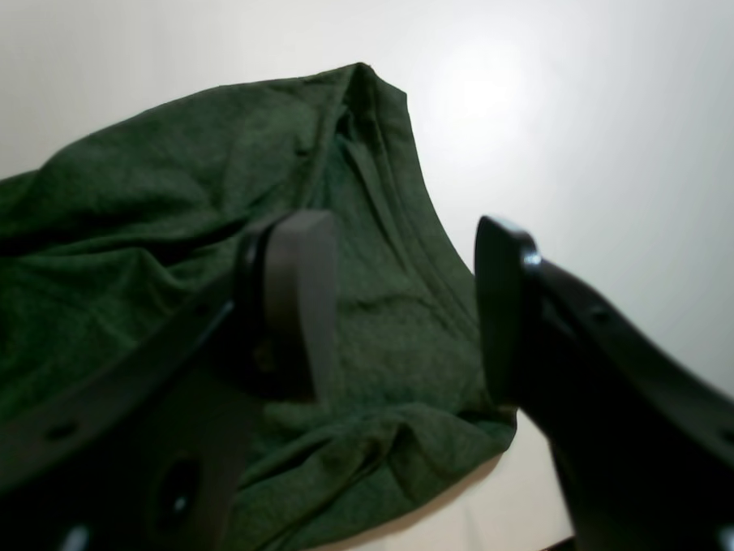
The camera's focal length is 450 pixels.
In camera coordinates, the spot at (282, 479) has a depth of twenty centimetres.
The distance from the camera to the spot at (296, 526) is twenty centimetres.
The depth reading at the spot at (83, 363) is twenty-one centimetres.
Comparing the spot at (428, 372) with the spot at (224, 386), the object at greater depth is the spot at (428, 372).
